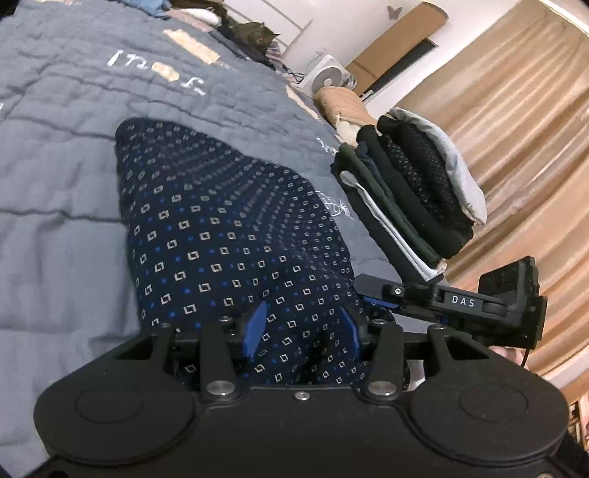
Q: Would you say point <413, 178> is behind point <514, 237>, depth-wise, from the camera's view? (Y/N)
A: N
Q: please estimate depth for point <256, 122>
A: Somewhere near 0.509 m.
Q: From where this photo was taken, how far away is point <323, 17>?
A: Maybe 1.482 m.
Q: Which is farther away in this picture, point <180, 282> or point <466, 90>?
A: That would be point <466, 90>.
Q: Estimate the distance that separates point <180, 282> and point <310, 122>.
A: I'd say 0.866 m.
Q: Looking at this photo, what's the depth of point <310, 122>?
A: Estimated at 0.883 m.
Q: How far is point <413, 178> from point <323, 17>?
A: Roughly 1.762 m in a straight line.
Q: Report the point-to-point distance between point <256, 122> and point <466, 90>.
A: Roughly 1.554 m in a straight line.
